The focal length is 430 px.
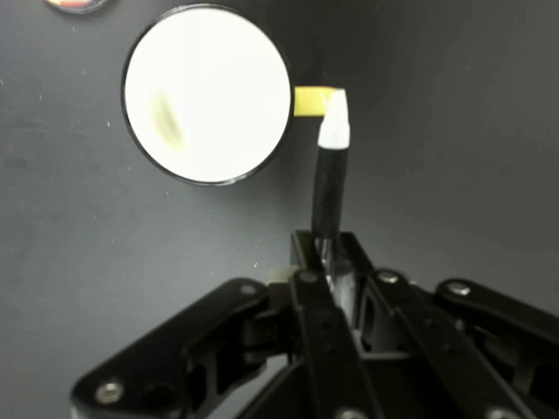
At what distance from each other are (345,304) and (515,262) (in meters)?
0.28

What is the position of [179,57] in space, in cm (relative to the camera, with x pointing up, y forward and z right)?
(8.1, 22.5, -5.3)

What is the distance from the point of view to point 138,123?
0.23m

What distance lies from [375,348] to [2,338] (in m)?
0.35

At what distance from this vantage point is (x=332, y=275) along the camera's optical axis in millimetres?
167

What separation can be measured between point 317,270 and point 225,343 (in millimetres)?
39

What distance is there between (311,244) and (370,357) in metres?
0.06

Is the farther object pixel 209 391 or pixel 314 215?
pixel 314 215

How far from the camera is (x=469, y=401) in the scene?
7.5 centimetres

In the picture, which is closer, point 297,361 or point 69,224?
point 297,361

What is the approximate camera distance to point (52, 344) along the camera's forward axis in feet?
1.14

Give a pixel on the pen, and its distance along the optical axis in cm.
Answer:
(330, 186), 15.5 cm

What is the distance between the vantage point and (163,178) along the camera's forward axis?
32.5 cm

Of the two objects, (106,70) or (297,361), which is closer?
(297,361)

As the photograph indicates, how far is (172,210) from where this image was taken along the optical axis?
33.1cm

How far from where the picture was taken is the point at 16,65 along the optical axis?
0.30 meters

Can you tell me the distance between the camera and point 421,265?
360 mm

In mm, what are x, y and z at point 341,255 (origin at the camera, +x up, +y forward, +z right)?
(-17, 157, 22)
